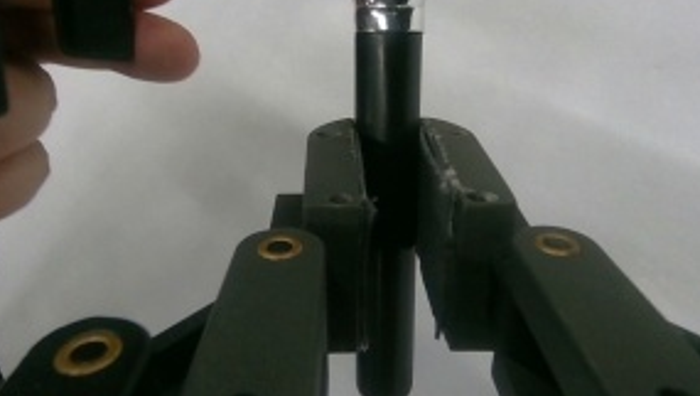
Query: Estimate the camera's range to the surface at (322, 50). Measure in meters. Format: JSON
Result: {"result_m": 0.220}
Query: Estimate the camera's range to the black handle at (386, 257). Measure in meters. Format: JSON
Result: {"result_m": 0.091}
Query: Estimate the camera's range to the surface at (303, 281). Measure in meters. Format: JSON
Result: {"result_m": 0.065}
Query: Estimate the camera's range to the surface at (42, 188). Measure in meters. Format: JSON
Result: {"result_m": 0.276}
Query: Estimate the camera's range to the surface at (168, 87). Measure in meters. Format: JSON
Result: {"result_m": 0.261}
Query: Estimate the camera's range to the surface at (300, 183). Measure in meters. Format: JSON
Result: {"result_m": 0.197}
